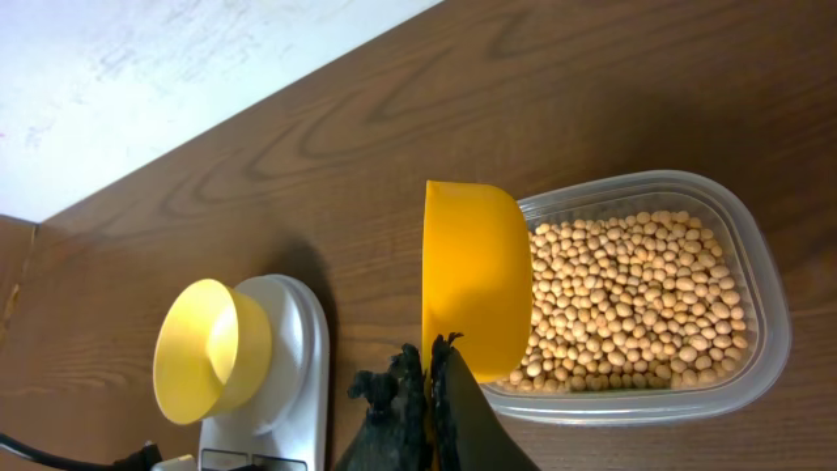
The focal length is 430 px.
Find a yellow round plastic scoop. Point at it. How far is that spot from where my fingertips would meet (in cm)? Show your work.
Where the fingertips would meet: at (413, 389), depth ≈ 9.5 cm
Yellow round plastic scoop: at (213, 340), depth ≈ 40.7 cm
Forward = object depth - fingertip depth = 40.7 - 9.5 = 31.2 cm
Right of the fingertips ≈ -19.3 cm
Down from the fingertips ≈ 6.9 cm
Distance = √(forward² + right² + down²) = √(31.2² + (-19.3)² + 6.9²) = 37.3 cm
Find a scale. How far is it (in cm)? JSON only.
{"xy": [268, 436], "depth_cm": 36.4}
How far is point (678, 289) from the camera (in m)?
0.22
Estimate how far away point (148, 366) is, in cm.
53.4
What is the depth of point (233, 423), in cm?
38.3
